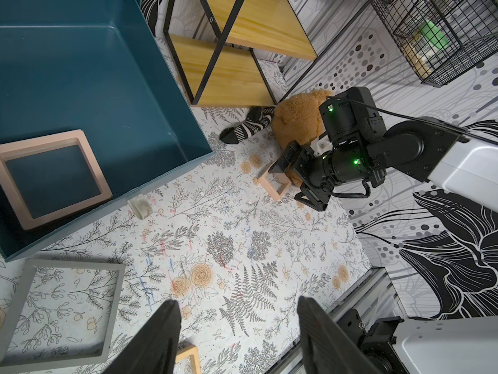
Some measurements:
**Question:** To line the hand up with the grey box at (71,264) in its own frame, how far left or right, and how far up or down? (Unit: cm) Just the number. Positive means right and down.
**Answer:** [-21.9, 12.4]

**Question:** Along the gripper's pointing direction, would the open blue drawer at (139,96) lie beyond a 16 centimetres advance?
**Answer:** Yes

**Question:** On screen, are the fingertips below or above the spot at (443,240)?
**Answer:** Below

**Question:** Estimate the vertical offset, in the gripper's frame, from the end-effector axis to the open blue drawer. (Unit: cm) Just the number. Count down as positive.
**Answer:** -6.5

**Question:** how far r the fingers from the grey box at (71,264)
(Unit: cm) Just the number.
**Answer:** 29.0

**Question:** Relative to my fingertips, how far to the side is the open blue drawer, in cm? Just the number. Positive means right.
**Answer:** -11.6

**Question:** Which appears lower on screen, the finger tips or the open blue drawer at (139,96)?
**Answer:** The finger tips

